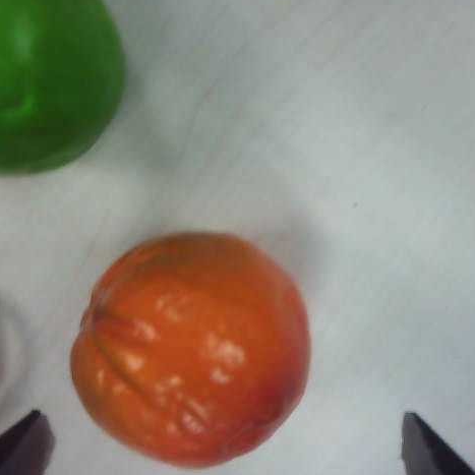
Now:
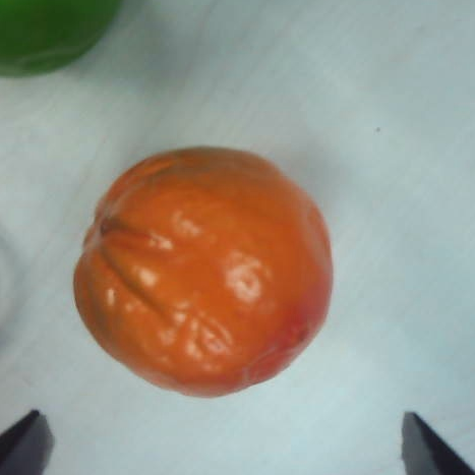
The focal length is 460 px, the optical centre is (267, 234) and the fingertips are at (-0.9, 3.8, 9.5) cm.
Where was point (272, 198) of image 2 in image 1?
[247, 283]
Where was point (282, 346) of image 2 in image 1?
[257, 423]
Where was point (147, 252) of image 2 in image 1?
[132, 339]
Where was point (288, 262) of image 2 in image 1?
[261, 345]
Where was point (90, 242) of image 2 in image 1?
[85, 324]
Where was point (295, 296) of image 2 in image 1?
[268, 376]
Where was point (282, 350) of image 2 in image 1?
[258, 426]
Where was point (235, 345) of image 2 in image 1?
[212, 425]
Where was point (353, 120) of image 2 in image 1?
[332, 197]
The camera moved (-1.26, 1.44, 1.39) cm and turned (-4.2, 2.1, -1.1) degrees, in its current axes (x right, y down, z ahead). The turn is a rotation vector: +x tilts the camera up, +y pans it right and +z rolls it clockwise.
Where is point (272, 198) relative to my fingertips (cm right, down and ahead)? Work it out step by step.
Same point in image 1: (247, 283)
Lens distortion: small
Corrected for the turn = (247, 283) rotated by (4.2, -2.1, 1.1) degrees = (230, 249)
Parallax in y = 249 - 198 = 51 px
Pixels from centre = 249 - 234 = 15 px
Depth = (focal length × move down - pixels from centre × move ahead) / parallax = (460 × 1.44 - 15 × 1.39) / 51 = (662.4 - 20.85) / 51 = 641.55 / 51 = 12.6 cm
Right of the camera = (x - centre x) × depth / focal length = (272 - 267) × 12.6 / 460 = 0.1 cm
Down from the camera = (y - centre y) × depth / focal length = (198 - 234) × 12.6 / 460 = -1.0 cm
Offset = (right, down, depth) - fingertips = (0.1, -1.0, 12.6) - (-0.9, 3.8, 9.5) = (1.0, -4.8, 3.1) cm
Between the fingers? no
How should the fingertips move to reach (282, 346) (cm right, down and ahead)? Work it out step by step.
Same point in image 1: (257, 423)
Lens distortion: small
Corrected for the turn = (257, 423) rotated by (4.2, -2.1, 1.1) degrees = (237, 385)
Parallax in x = 237 - 282 = -45 px
Pixels from centre = 237 - 267 = -30 px
Depth = (focal length × move right - pixels from centre × move ahead) / parallax = (460 × (-1.26) - (-30) × 1.39) / (-45) = (-579.6 - (-41.7)) / (-45) = -537.9 / (-45) = 12.0 cm
Right of the camera = (x - centre x) × depth / focal length = (282 - 267) × 12.0 / 460 = 0.4 cm
Down from the camera = (y - centre y) × depth / focal length = (346 - 234) × 12.0 / 460 = 2.9 cm
Offset = (right, down, depth) - fingertips = (0.4, 2.9, 12.0) - (-0.9, 3.8, 9.5) = (1.3, -0.9, 2.5) cm
Between the fingers? no
